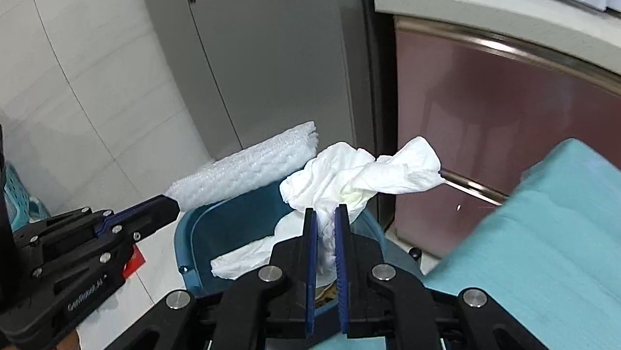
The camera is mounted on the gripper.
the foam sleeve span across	2.5 cm
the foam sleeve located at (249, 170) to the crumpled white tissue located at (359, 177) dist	7.0 cm
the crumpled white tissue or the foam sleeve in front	the crumpled white tissue
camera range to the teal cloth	14.7 cm
